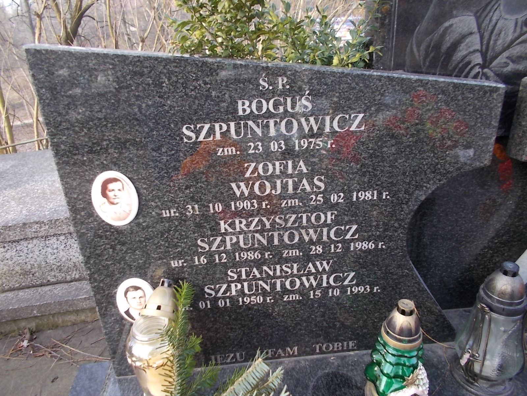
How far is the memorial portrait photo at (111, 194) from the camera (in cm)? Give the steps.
Edge pixels: (114, 171), (114, 225)
Physical size ≈ 11.1 cm
Apparent size = 225 - 171 = 54 px
Focal length ≈ 400 px
Distance = focal length · physical size / apparent size = 400 · 11.1 / 54 = 82.2 cm
